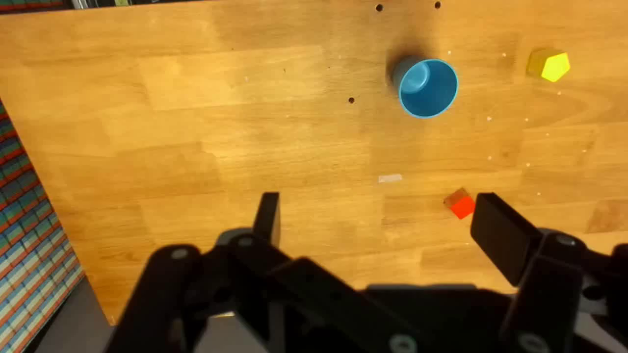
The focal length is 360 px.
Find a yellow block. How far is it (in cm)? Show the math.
Pixel: (548, 63)
Edge pixels: (544, 78), (553, 49)
Span in the image = √((553 - 544)² + (78 - 49)²) = 30 px
True span ≈ 4.2 cm
Distance from the camera = focal length × true span / span in the image = 360 × 4.2 / 30 = 50.4 cm
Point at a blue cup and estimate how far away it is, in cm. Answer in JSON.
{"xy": [424, 77], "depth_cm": 54.3}
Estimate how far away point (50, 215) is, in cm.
99.5
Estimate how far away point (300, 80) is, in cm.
53.7
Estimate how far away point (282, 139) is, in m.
0.578
